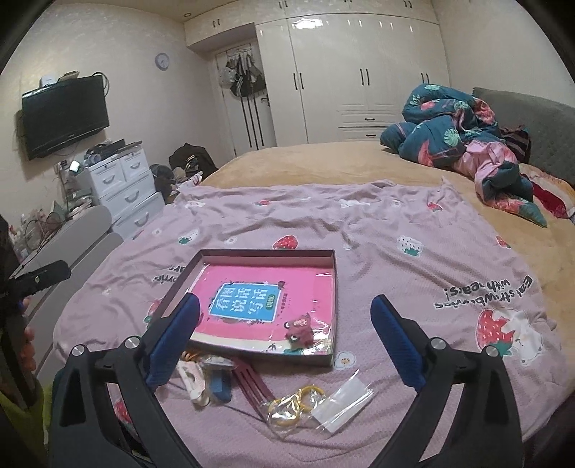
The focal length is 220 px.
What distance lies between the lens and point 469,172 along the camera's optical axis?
0.733 meters

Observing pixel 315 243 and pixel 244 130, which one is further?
pixel 244 130

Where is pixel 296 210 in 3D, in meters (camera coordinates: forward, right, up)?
(0.623, 0.031, 0.074)

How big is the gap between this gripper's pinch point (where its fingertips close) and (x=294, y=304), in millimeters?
250

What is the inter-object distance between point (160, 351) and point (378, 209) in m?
0.611

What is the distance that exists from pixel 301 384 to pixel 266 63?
295.3 cm

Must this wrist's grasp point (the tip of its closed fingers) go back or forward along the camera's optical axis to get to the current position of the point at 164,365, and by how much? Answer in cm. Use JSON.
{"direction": "back", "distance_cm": 6.1}

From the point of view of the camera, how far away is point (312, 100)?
2.272 m

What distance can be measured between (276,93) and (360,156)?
177.8cm

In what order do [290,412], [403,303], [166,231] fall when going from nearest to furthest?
[290,412]
[403,303]
[166,231]

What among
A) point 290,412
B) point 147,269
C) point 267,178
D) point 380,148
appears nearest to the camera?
point 290,412

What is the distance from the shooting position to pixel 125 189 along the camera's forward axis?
1.236m

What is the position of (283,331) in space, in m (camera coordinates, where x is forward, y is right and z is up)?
(0.325, -0.004, -0.148)

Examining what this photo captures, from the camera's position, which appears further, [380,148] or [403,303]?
[380,148]

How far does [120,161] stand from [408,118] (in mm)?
1957

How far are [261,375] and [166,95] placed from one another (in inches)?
109.56

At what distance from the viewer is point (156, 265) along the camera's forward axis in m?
0.503

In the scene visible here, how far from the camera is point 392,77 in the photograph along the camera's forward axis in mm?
1873

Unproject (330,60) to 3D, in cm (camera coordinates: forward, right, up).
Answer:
(193.5, 52.9, 206.0)

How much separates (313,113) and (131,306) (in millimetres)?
2663

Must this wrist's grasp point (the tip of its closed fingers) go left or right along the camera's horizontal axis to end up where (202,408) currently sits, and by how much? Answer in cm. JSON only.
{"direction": "left", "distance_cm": 11.3}

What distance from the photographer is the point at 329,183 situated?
84.2 centimetres

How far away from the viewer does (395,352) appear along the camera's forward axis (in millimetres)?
79

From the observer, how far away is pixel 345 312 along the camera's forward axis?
1.105 ft

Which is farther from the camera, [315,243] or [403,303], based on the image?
[315,243]

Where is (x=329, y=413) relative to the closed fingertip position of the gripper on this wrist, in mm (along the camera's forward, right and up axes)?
(57, 49, -163)

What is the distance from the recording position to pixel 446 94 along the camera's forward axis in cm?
83.5
